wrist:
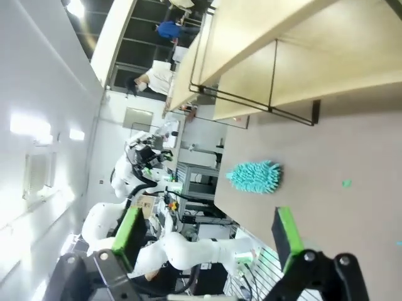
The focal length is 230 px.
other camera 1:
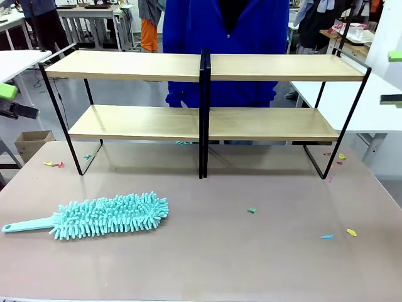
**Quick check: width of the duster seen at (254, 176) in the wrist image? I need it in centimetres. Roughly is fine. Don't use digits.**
eleven centimetres

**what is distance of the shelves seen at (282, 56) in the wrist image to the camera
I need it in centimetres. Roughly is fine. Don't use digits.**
forty-nine centimetres

